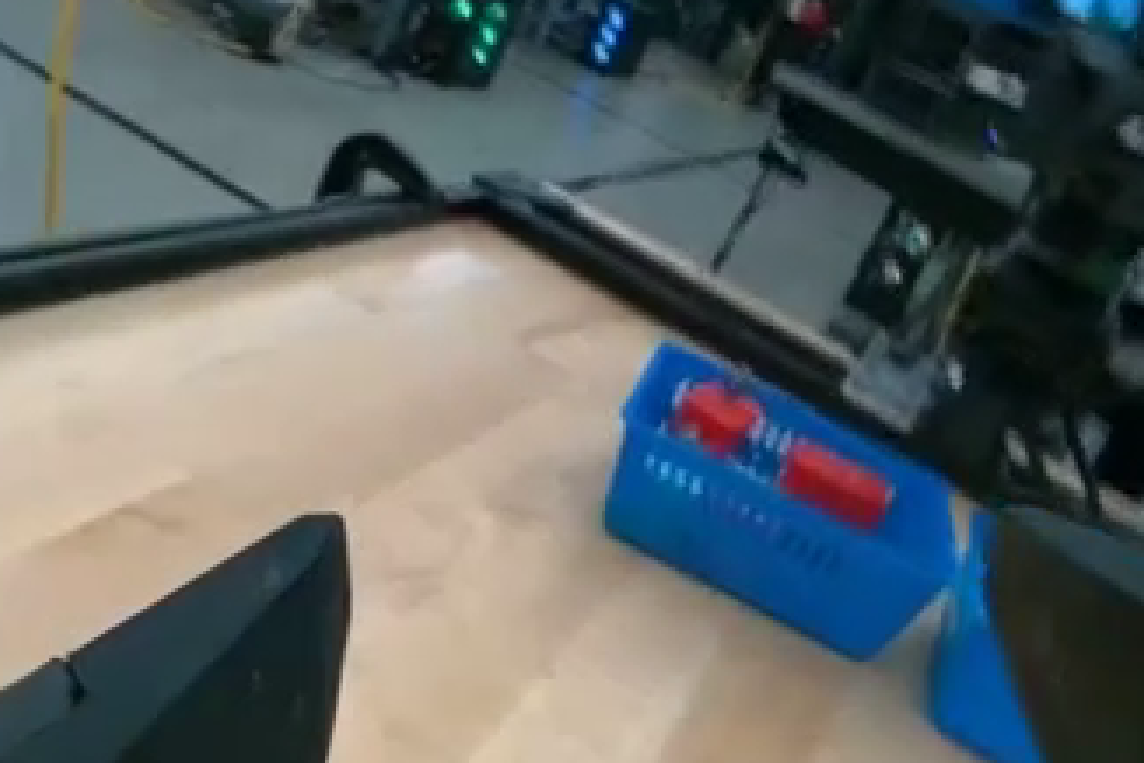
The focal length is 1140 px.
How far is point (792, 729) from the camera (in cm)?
41.5
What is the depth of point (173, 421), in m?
0.426
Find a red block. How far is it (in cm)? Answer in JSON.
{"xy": [823, 477], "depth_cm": 48.5}
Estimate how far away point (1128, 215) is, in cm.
49.6
